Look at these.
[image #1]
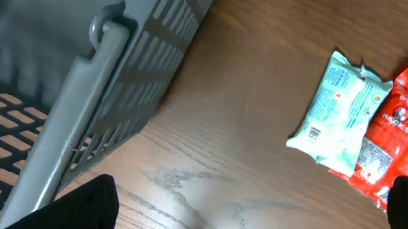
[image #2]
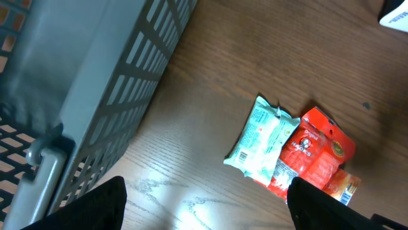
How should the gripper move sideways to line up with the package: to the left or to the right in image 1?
right
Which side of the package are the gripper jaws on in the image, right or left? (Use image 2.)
left
